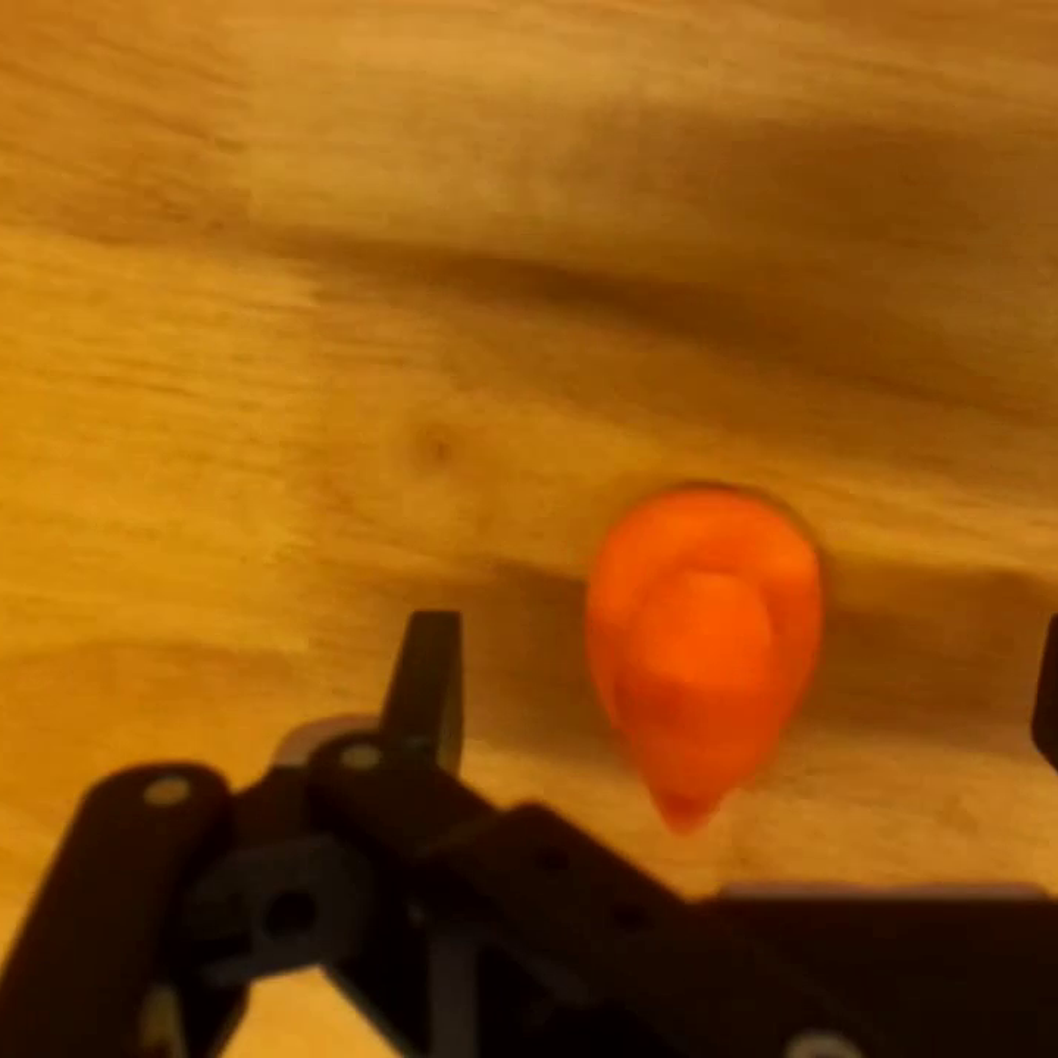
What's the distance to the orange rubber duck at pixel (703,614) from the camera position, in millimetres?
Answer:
About 155 mm from the camera.
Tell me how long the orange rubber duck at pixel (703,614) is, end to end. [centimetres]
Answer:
About 5.3 cm, I think.
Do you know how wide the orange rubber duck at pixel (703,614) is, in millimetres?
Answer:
35 mm, roughly.
